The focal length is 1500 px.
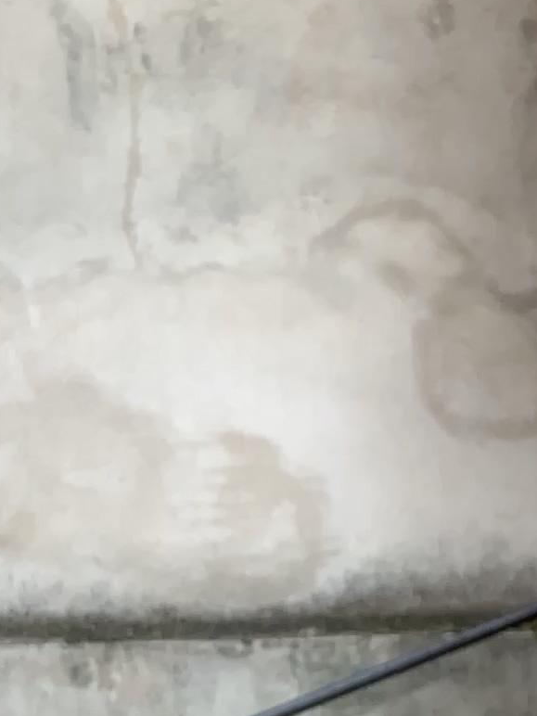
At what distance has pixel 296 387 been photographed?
310 cm

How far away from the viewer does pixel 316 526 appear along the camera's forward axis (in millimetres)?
3001

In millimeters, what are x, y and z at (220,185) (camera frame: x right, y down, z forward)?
(-103, -357, 3171)

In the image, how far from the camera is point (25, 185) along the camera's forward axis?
9.96 feet

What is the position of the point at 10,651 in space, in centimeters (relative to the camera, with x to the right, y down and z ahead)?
(-47, 54, 271)

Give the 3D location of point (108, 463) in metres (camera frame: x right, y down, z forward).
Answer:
(-0.31, 0.21, 2.92)

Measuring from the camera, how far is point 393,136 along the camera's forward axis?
332 cm

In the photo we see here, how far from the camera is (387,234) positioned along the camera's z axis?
3258 millimetres

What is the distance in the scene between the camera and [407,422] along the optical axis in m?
3.15

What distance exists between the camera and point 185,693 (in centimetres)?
278

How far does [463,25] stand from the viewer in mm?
3438

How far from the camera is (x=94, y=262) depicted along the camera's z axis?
304cm
